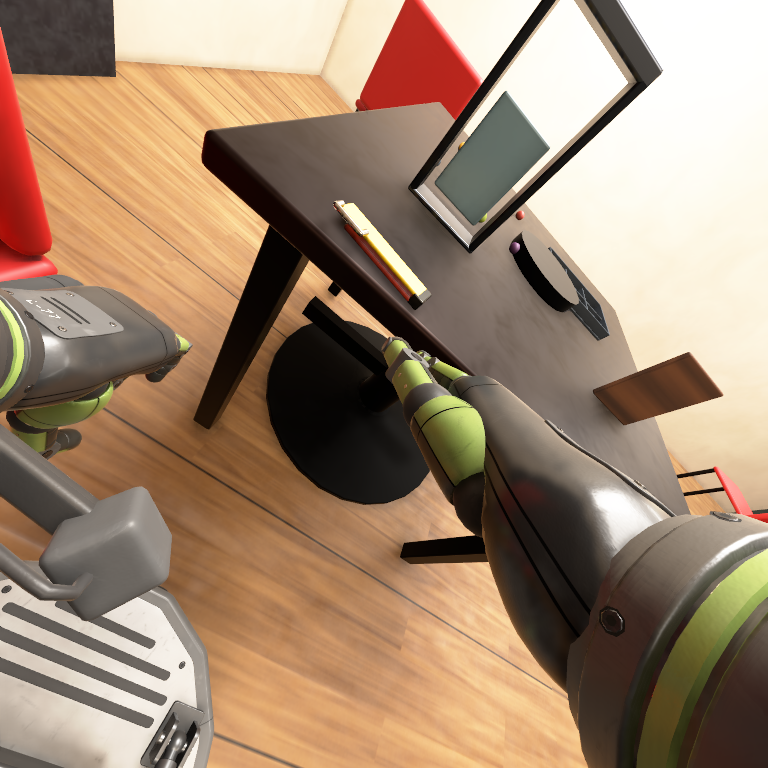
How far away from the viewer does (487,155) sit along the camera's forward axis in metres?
0.418

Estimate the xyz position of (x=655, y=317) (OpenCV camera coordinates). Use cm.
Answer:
(242.6, -59.4, 271.6)

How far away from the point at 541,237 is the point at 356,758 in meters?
1.429

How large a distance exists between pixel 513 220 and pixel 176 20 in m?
1.750

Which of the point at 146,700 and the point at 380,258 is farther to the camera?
the point at 146,700

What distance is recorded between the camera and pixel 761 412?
2949 millimetres

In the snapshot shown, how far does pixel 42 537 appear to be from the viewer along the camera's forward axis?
0.586 m

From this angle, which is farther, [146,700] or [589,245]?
[589,245]

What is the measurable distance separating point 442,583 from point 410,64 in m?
1.864

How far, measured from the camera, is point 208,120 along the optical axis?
1.392 metres

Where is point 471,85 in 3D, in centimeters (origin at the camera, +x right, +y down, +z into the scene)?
(30.3, -103.5, 105.4)

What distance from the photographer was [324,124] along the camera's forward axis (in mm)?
391

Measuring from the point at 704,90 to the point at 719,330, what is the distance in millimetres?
1802

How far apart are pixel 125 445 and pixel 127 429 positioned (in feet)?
0.129

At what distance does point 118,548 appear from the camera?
3.34 inches

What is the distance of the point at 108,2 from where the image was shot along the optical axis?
1.021m

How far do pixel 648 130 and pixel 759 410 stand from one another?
2858 millimetres

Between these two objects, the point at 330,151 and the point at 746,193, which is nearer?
the point at 330,151

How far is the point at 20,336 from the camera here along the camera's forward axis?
11.7 cm

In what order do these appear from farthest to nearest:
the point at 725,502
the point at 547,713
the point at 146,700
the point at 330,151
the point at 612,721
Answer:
the point at 725,502, the point at 547,713, the point at 146,700, the point at 330,151, the point at 612,721

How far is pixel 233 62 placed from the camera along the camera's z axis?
65.91 inches

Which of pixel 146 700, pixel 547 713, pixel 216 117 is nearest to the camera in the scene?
pixel 146 700

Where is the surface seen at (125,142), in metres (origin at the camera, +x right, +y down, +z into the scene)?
(-0.920, -0.860, 1.082)
